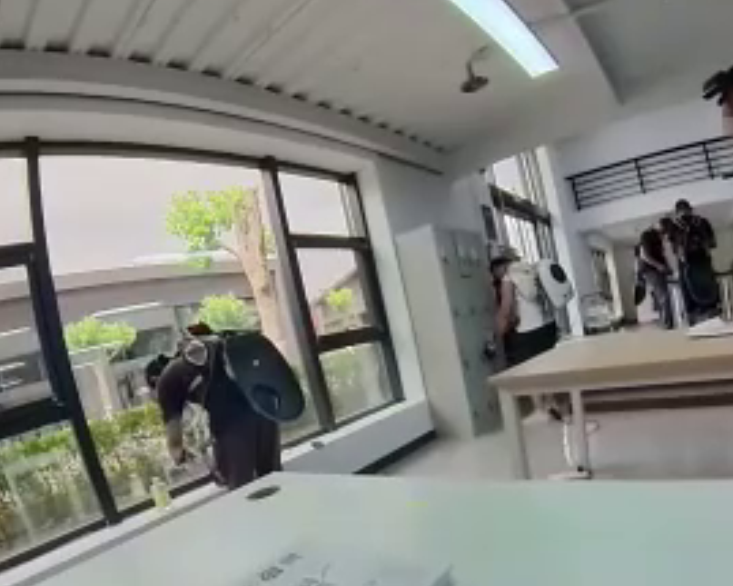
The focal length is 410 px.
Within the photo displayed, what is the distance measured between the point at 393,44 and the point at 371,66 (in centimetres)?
25.9

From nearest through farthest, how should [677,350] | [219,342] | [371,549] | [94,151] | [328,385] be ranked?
[371,549] < [677,350] < [219,342] < [94,151] < [328,385]

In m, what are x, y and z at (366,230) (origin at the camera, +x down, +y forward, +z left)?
(-0.590, 3.981, 0.003)

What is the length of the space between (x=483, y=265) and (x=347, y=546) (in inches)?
151.42

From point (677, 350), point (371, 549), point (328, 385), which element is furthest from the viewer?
point (328, 385)

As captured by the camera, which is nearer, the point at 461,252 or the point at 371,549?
the point at 371,549

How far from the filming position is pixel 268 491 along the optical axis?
61.7 cm

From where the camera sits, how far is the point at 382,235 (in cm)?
386.1

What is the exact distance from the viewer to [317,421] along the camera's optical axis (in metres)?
3.106

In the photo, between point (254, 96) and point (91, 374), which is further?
point (254, 96)

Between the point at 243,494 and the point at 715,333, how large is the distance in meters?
1.625

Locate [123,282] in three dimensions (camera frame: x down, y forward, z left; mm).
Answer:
(-132, 2477, 1508)

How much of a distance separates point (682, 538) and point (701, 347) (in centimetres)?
116.3

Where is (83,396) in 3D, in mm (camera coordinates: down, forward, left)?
(489, 2081, 1625)

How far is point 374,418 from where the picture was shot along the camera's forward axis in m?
3.192

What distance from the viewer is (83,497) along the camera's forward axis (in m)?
1.889

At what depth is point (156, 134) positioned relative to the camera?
2.678 m

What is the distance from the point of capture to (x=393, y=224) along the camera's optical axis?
3.880 m

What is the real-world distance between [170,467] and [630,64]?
4.710 m

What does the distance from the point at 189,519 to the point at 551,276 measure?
3.416 metres

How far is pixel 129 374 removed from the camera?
2322 mm

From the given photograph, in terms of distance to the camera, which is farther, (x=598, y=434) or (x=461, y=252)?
(x=461, y=252)

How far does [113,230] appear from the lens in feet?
8.223
